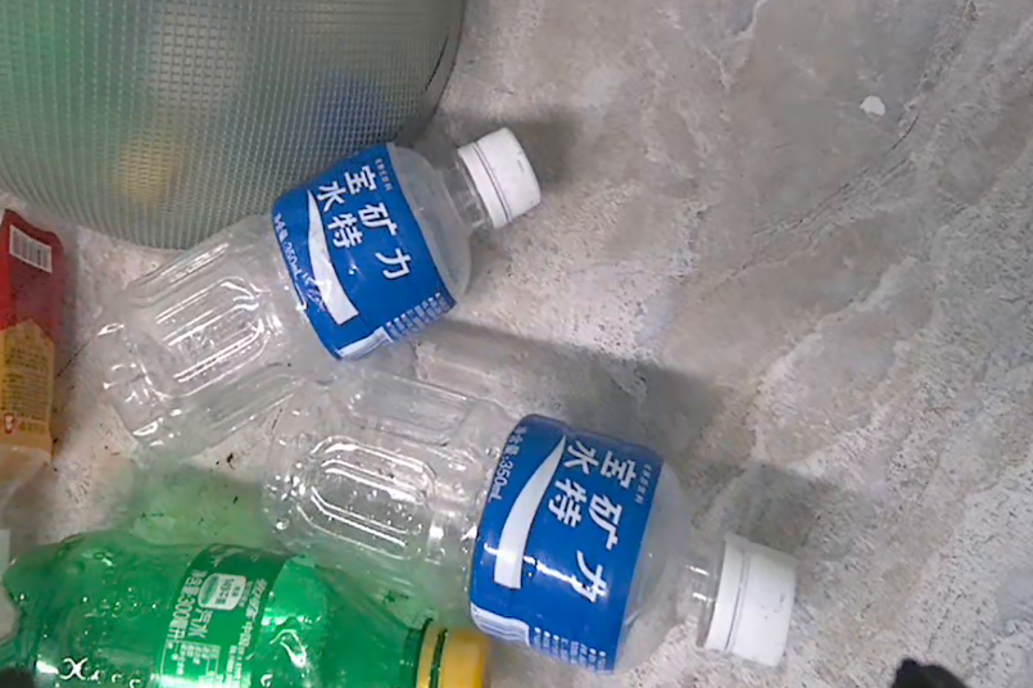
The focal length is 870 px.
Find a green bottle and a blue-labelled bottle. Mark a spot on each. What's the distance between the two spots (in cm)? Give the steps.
Green bottle: at (223, 655), depth ≈ 25.6 cm
Blue-labelled bottle: at (522, 520), depth ≈ 24.7 cm
Offset across the image ≈ 9.7 cm
Depth offset = 25.6 - 24.7 = 0.9 cm
Straight-line distance = sqrt(offset across the image^2 + depth offset^2) = sqrt(9.7^2 + 0.9^2) = 9.7 cm
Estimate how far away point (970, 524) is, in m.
0.278
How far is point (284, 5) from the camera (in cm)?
26.0
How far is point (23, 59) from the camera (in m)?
0.217
